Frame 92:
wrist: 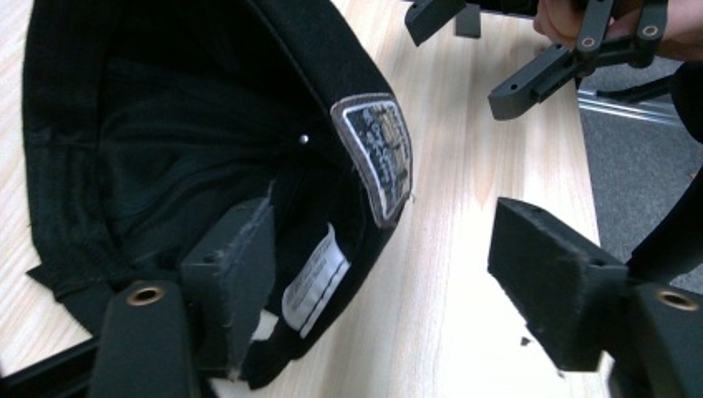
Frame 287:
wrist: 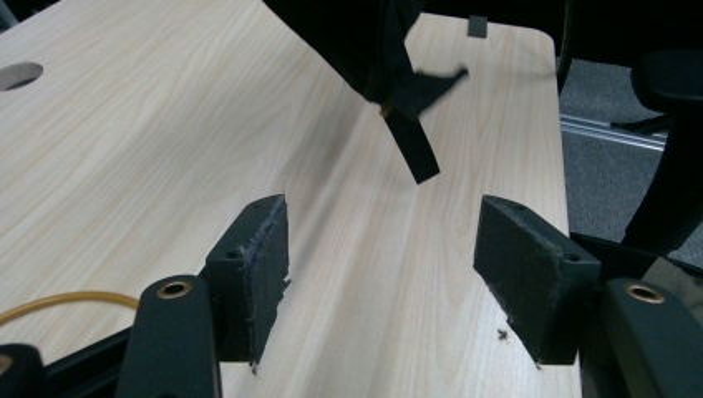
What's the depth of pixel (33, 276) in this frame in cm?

22.3cm

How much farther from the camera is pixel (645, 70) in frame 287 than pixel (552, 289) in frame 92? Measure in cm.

27.3cm

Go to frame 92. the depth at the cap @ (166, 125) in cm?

21.0cm

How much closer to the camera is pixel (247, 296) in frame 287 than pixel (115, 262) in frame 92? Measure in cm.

10.8cm

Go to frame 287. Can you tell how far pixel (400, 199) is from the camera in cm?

26.3cm

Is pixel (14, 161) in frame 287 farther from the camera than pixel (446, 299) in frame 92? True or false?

True

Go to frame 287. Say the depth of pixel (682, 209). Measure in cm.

43.5cm

